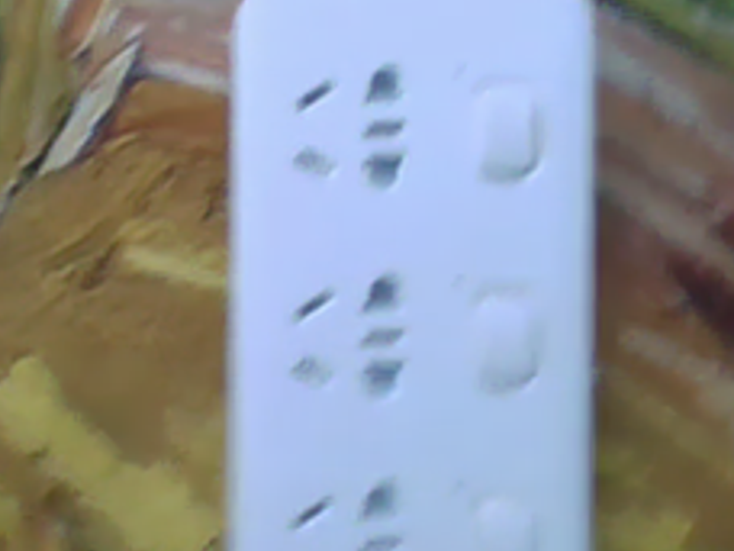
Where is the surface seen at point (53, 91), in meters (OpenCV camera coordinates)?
(-0.068, -0.040, 0.310)

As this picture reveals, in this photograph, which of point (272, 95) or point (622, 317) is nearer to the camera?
point (272, 95)

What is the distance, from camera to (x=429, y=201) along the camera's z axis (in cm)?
29.2

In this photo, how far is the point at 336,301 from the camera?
29.1 centimetres

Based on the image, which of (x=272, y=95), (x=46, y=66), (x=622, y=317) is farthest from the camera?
(x=622, y=317)

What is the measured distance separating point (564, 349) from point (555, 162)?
0.124ft

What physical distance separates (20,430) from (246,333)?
60 mm

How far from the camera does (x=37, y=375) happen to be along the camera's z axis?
0.313 metres

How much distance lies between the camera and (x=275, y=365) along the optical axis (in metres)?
0.291

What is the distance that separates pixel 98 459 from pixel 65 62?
87mm

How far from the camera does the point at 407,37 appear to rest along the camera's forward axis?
0.290 metres

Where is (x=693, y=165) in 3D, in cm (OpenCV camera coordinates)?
(7.2, -2.4, 32.9)

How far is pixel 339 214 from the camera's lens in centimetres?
29.0

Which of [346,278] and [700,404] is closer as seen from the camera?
[346,278]

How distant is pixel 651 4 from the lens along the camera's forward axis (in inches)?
12.83

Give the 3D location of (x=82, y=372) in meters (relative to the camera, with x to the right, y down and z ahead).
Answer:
(-0.062, 0.021, 0.314)

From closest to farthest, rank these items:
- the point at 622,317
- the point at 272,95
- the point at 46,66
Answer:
the point at 272,95
the point at 46,66
the point at 622,317

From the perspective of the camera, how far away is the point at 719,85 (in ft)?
1.080

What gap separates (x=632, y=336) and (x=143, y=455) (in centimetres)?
11.2

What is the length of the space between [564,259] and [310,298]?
0.052 meters

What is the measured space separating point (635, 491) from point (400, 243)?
8.6 cm

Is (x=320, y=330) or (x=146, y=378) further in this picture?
(x=146, y=378)

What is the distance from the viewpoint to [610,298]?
0.329 meters
